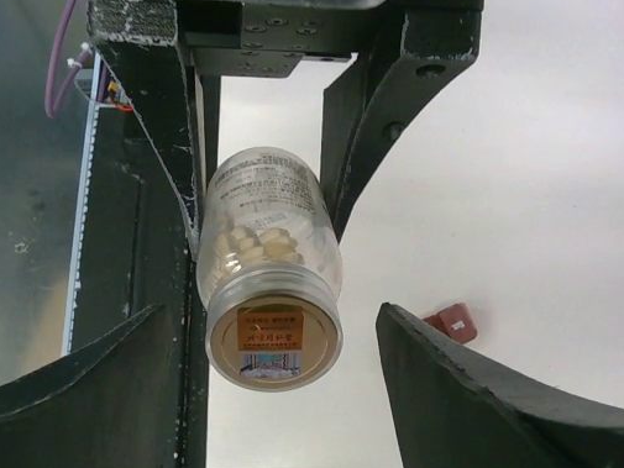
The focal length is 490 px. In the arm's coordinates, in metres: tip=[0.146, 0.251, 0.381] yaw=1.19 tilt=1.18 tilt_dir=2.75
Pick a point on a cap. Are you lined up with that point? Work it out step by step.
Cap: pixel (274, 337)
Going straight down, the gripper lands at: (273, 314)
Error right in the picture ≈ 0.000 m
Error up in the picture ≈ -0.009 m
Picture right, in the arm's axes = (cos(yaw), sin(yaw)) = (cos(1.19), sin(1.19)) = (0.372, 0.928)
Picture up, in the arm's axes = (-sin(yaw), cos(yaw)) = (-0.928, 0.372)
Move = error right × picture right + error up × picture up = 0.000 × (0.372, 0.928) + (-0.009) × (-0.928, 0.372) = (0.008, -0.003) m
New position = tip + move = (0.146, 0.251) + (0.008, -0.003) = (0.154, 0.248) m
Distance to move = √(0.008² + (-0.003)²) = 0.009 m
Lined up (within 0.02 m)? 0.009 < 0.02, so yes
